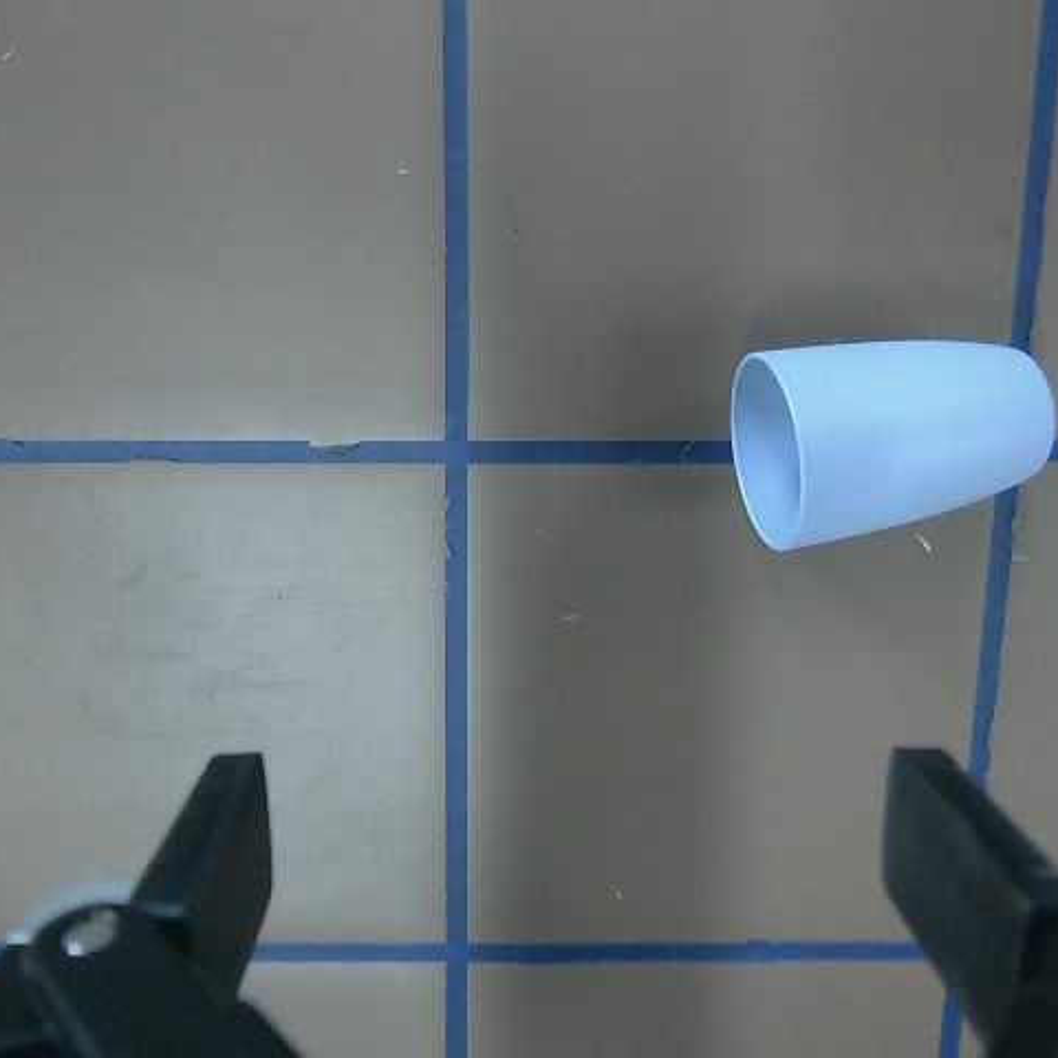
required jaw opening for the cup @ (891,444)	0.070 m
